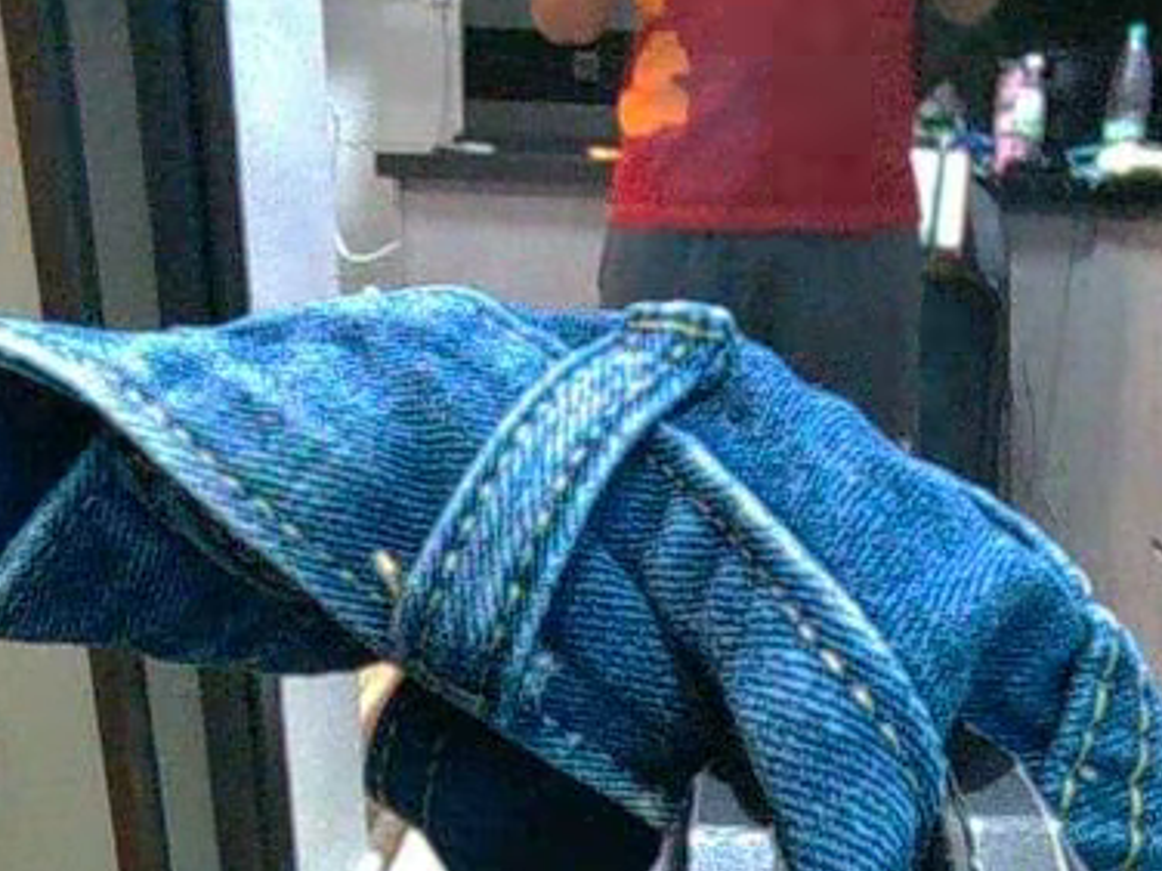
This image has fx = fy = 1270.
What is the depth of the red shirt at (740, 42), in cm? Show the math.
Real size ≈ 26.4 cm
Endpoints: (638, 38), (913, 49)
Size in pixels = √((913 - 638)² + (49 - 38)²) = 275 px
Distance from the camera = focal length · real size / size in pixels = 1270 · 26.4 / 275 = 121.9 cm
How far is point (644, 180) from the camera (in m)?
1.245
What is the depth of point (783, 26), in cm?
116.4
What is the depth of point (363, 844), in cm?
122.3
